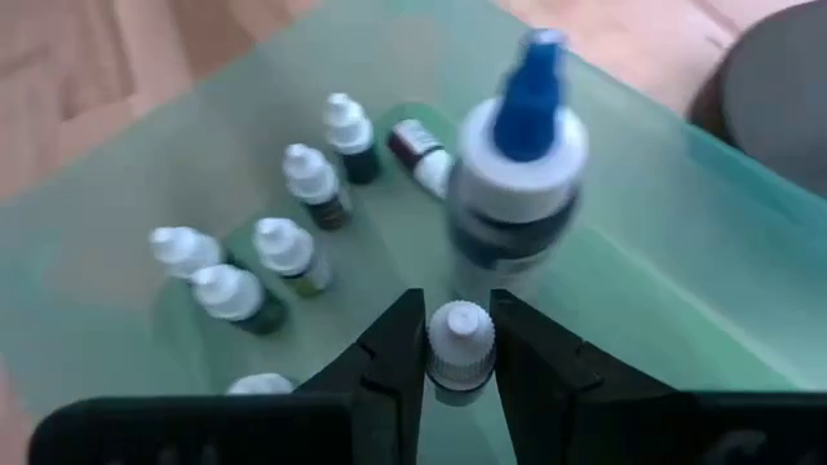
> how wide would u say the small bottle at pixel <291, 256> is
1.7cm.
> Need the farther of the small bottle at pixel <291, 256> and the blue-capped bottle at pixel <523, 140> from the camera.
The small bottle.
